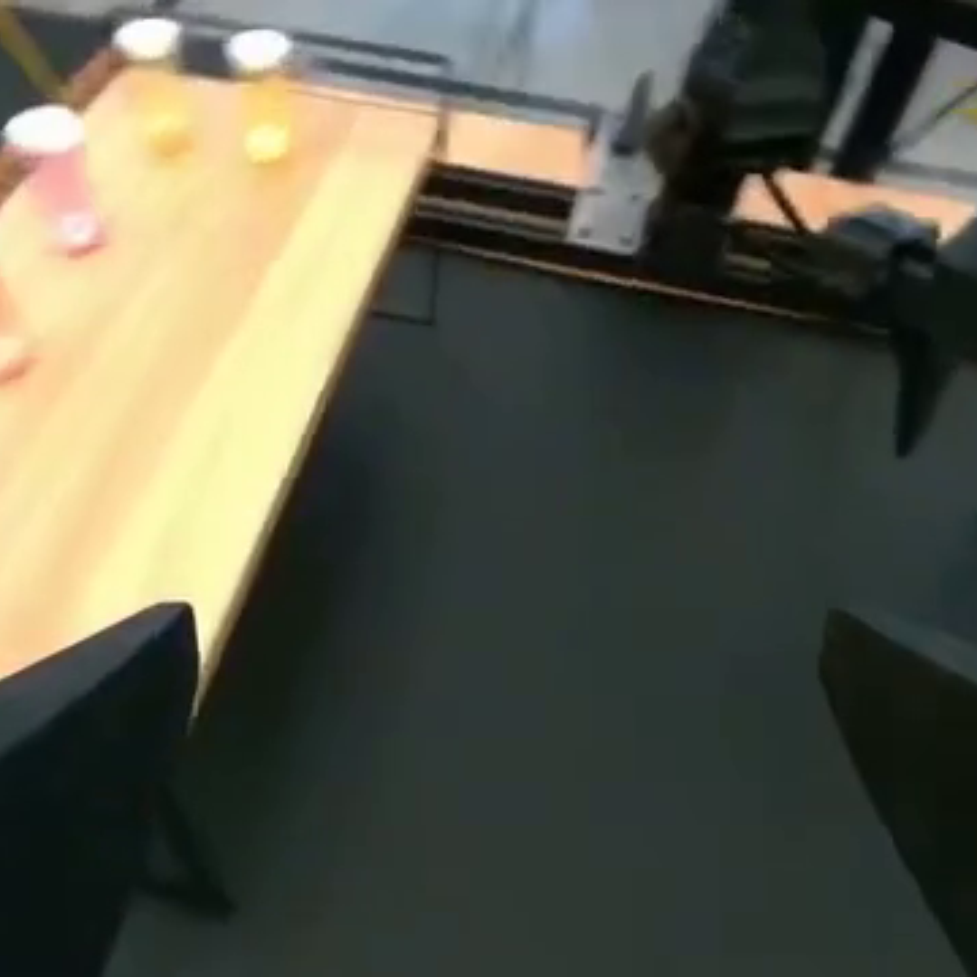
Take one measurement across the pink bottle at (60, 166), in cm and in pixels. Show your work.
Actual size ~ 6.4 cm
Edge pixels: (33, 109), (97, 244)
Size in pixels = sqrt((97 - 33)**2 + (244 - 109)**2) = 149 px
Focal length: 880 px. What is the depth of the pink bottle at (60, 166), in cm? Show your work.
Depth = focal length * actual size / size in pixels = 880 * 6.4 / 149 = 37.8 cm
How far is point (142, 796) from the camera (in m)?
0.091
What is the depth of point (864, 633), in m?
0.097
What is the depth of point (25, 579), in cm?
31.0
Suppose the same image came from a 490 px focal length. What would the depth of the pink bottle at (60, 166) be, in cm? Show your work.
Depth = focal length * actual size / size in pixels = 490 * 6.4 / 149 = 21.0 cm
